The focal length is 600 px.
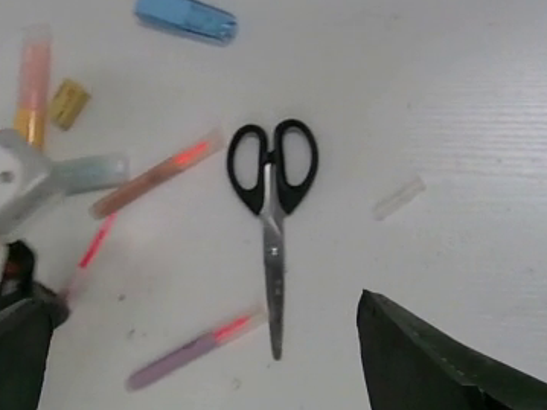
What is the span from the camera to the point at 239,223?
414mm

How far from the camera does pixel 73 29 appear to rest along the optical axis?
1.598 ft

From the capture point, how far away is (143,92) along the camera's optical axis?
0.456 m

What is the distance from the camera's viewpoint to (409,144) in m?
0.384

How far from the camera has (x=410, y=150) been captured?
0.383 m

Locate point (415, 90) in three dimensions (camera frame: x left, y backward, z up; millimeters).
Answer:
(-88, -387, 71)

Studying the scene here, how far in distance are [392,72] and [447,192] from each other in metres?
0.085

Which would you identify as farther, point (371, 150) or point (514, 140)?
point (371, 150)

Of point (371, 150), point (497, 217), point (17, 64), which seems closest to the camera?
point (497, 217)

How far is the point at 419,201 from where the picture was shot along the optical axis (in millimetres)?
377

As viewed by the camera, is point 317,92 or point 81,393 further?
point 81,393

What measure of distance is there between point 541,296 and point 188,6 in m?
0.302

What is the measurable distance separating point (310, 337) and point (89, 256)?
18.3 cm

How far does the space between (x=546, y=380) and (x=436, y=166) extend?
0.136 m

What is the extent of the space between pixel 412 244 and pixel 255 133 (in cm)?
12.8

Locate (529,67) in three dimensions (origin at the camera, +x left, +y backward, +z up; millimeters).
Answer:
(-149, -366, 80)

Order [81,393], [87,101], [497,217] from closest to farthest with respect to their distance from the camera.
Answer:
[497,217] < [81,393] < [87,101]

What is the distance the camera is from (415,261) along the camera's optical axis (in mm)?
373

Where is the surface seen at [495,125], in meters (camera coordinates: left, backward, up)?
(-0.131, -0.368, 0.046)

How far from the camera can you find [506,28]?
1.227 ft

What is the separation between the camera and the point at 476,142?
14.58 inches

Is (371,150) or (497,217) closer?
(497,217)

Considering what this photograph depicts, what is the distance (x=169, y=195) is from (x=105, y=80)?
0.369 feet
